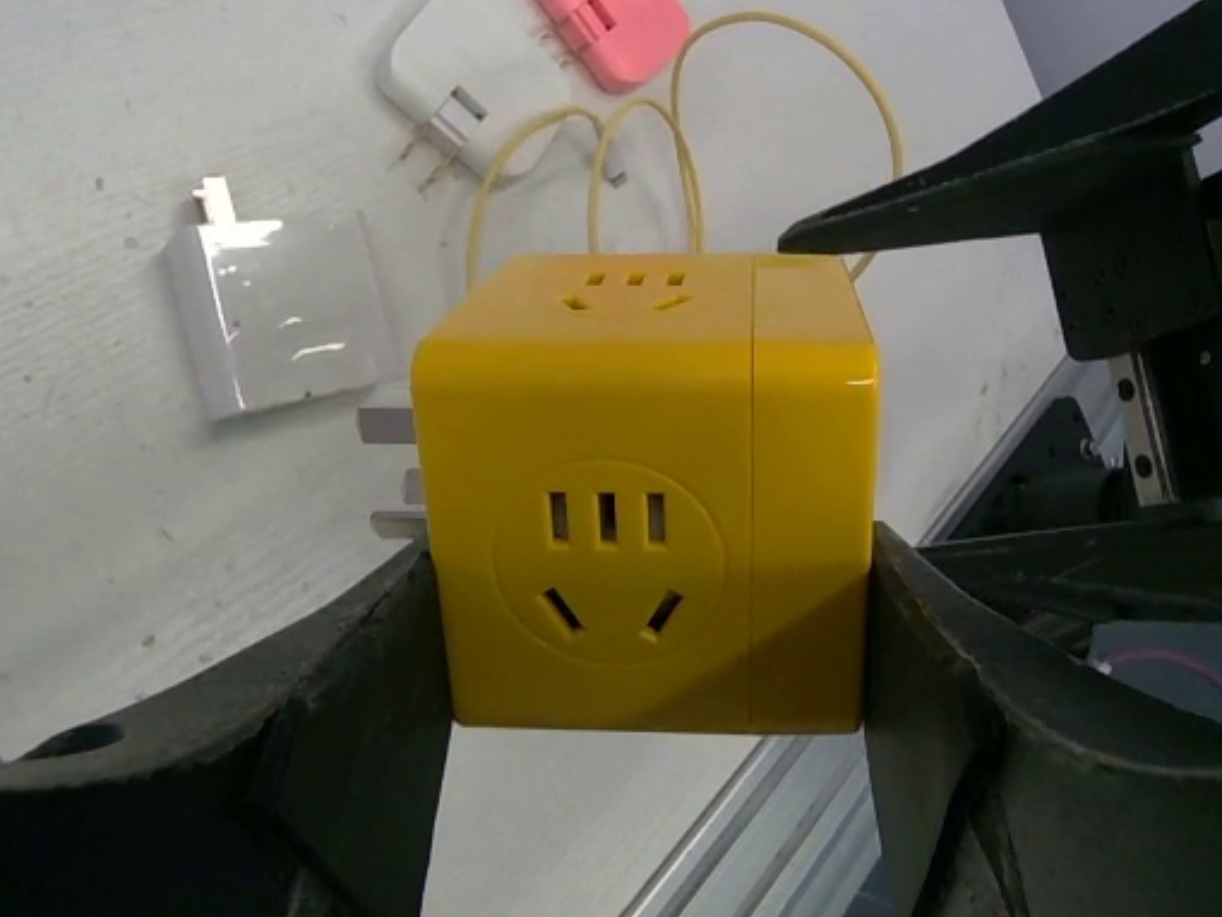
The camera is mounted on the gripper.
Checking the white plug at column 469, row 73 against the yellow cube, the one with less depth is the yellow cube.
The photo places the white charger block at column 277, row 296 at a depth of twenty-seven centimetres.
The breadth of the yellow cube is about six centimetres.
